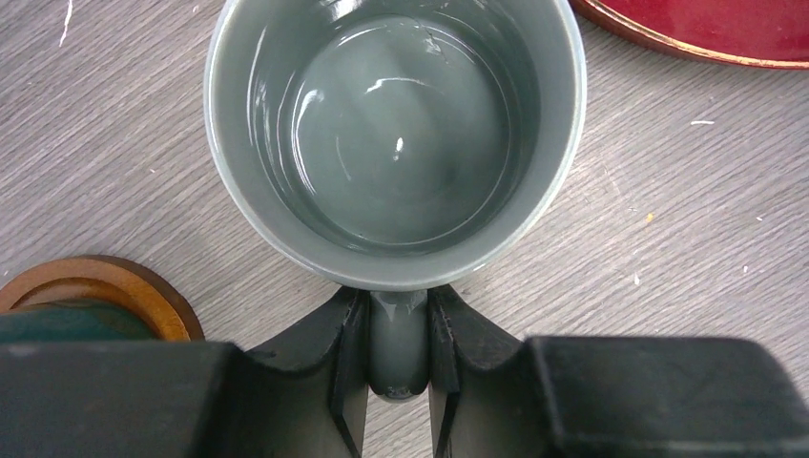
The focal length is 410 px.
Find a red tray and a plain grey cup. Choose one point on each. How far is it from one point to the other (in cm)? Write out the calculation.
Red tray: at (742, 32), depth ≈ 17.8 cm
Plain grey cup: at (394, 107), depth ≈ 12.9 cm
Offset across the image ≈ 15.8 cm
Depth offset = 17.8 - 12.9 = 4.9 cm
Distance = sqrt(offset across the image^2 + depth offset^2) = sqrt(15.8^2 + 4.9^2) = 16.5 cm
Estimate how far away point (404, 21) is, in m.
0.13
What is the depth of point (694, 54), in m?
0.16
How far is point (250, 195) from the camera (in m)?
0.10
